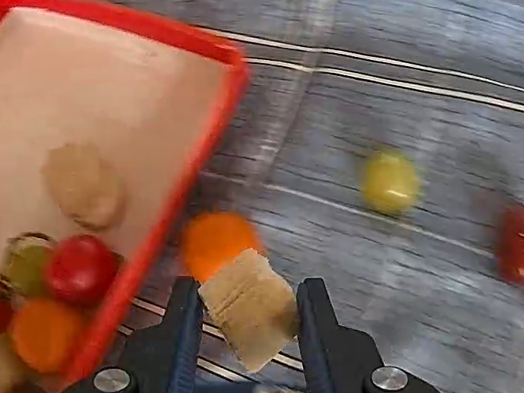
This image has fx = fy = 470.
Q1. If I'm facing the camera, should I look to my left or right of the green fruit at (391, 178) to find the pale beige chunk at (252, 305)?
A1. Right.

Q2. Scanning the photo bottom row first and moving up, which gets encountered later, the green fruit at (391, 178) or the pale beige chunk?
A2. The green fruit.

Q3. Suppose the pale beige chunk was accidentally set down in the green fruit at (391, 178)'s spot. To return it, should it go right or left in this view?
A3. Left.

